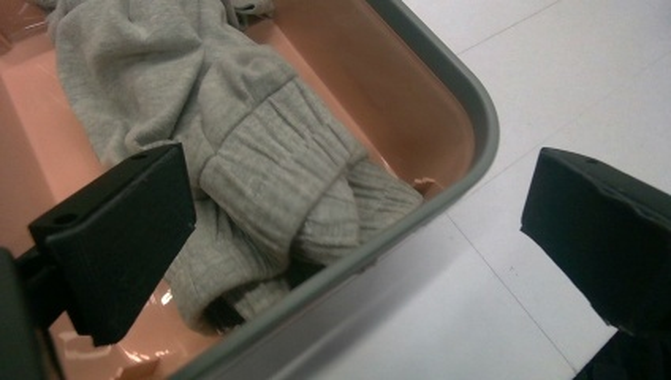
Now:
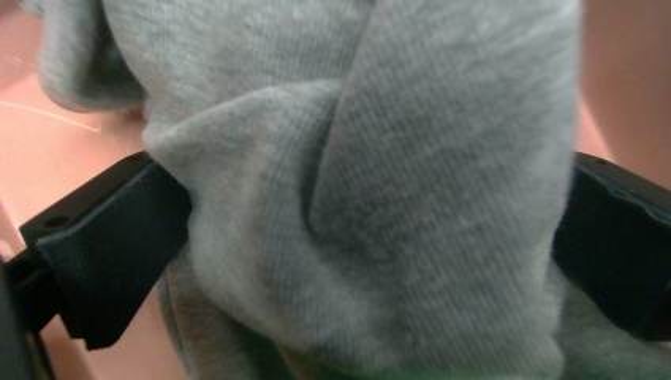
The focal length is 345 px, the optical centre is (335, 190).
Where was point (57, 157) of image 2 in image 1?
[46, 85]
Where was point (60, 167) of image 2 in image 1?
[47, 88]
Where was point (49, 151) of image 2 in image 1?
[43, 83]
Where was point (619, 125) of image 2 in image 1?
[313, 59]
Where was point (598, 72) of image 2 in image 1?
[300, 40]
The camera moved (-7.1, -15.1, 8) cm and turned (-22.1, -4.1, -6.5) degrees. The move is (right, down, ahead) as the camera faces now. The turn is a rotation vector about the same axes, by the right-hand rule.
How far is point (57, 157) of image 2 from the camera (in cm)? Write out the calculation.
In image 1: (46, 85)
Lens distortion: small
Corrected for the turn = (46, 85) rotated by (22.1, 4.1, 6.5) degrees = (47, -117)
Parallax in y = -117 - 157 = -274 px
Pixels from centre = -117 - 190 = -307 px
Depth = (focal length * move down - pixels from centre * move ahead) / parallax = (345 * (-15.1) - (-307) * 8) / (-274) = (-5209.5 - (-2456)) / (-274) = -2753.5 / (-274) = 10.0 cm
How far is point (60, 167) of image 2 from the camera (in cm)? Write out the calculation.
In image 1: (47, 88)
Lens distortion: small
Corrected for the turn = (47, 88) rotated by (22.1, 4.1, 6.5) degrees = (49, -112)
Parallax in y = -112 - 167 = -279 px
Pixels from centre = -112 - 190 = -302 px
Depth = (focal length * move down - pixels from centre * move ahead) / parallax = (345 * (-15.1) - (-302) * 8) / (-279) = (-5209.5 - (-2416)) / (-279) = -2793.5 / (-279) = 10.0 cm
